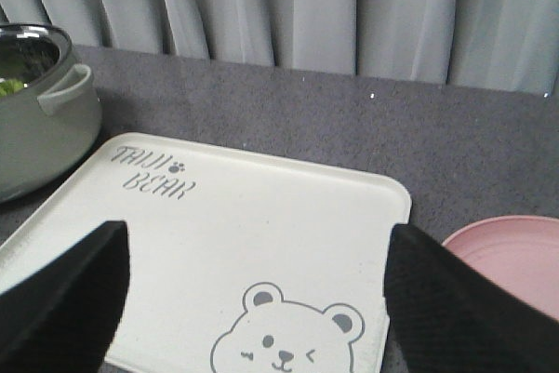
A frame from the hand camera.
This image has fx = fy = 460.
**For a person standing where the camera is and facing the same way, which hand, right or left, is farther from the pink plate at (512, 250)?
A: right
B: left**
B

**Before grasping, the arm should get the pink plate at (512, 250) into the image centre. Should the camera yaw right or left?
A: right
B: left**
A

